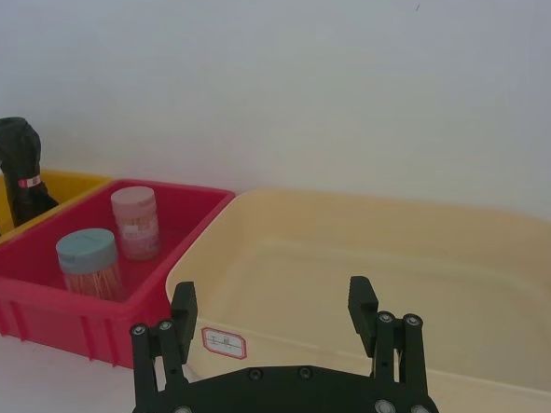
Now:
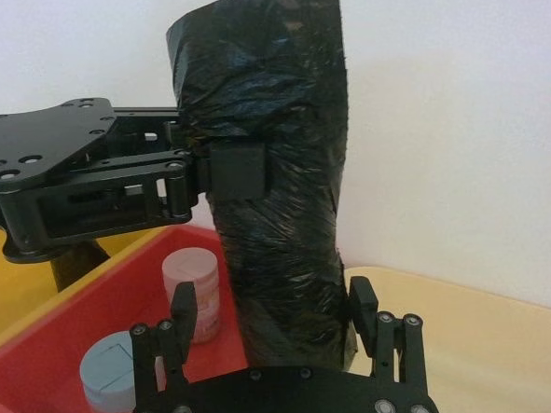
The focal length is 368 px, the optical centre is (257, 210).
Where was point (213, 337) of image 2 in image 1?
[156, 255]
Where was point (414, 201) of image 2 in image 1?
[292, 133]
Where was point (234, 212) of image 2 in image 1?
moved
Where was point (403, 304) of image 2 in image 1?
[296, 213]
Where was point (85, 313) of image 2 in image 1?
[50, 236]
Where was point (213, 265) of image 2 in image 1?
[151, 194]
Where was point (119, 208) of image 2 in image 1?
moved
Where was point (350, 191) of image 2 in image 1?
[249, 132]
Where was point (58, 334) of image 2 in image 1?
[30, 248]
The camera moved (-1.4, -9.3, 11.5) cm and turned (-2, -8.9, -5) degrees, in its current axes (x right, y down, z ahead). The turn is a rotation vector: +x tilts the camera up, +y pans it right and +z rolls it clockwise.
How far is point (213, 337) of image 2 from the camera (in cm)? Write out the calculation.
Match in image 1: (156, 255)
Lens distortion: small
Corrected for the turn = (156, 255) rotated by (2, 8.9, 5) degrees = (213, 235)
Shift in y = 235 - 337 = -102 px
Pixels from centre = 235 - 210 = 25 px
Depth = (focal length * move down - pixels from centre * move ahead) / shift = (368 * (-9.3) - 25 * 11.5) / (-102) = (-3422.4 - 287.5) / (-102) = -3709.9 / (-102) = 36.4 cm
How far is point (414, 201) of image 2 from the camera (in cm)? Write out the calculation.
Match in image 1: (292, 133)
Lens distortion: small
Corrected for the turn = (292, 133) rotated by (2, 8.9, 5) degrees = (359, 123)
Shift in y = 123 - 201 = -78 px
Pixels from centre = 123 - 210 = -87 px
Depth = (focal length * move down - pixels from centre * move ahead) / shift = (368 * (-9.3) - (-87) * 11.5) / (-78) = (-3422.4 - (-1000.5)) / (-78) = -2421.9 / (-78) = 31.1 cm
